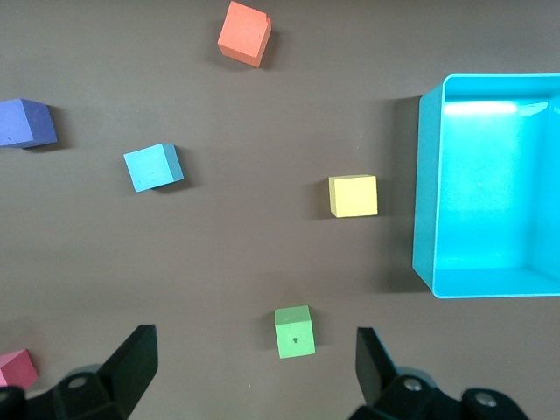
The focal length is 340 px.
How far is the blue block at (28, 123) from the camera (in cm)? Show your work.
Real span ≈ 6.9 cm
Edges: (28, 101), (28, 147)
Apparent span = 147 − 101 = 46 px
Depth = focal length × real span / apparent span = 340 × 6.9 / 46 = 51.0 cm
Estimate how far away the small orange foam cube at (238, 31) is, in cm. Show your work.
Real span ≈ 6.6 cm
Edges: (222, 26), (267, 41)
Apparent span = √((267 − 222)² + (41 − 26)²) = 47 px
Depth = focal length × real span / apparent span = 340 × 6.6 / 47 = 47.7 cm
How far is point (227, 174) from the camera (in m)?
0.57
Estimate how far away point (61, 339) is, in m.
0.61
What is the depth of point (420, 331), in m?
0.62
